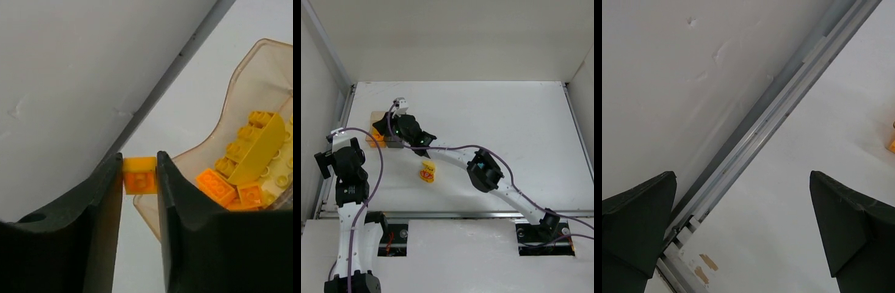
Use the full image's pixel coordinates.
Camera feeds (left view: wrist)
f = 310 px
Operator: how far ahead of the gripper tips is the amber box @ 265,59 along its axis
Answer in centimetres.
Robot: about 10.5 centimetres
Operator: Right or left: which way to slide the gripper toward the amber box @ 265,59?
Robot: right
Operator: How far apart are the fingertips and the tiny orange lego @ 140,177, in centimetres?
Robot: about 1.2 centimetres
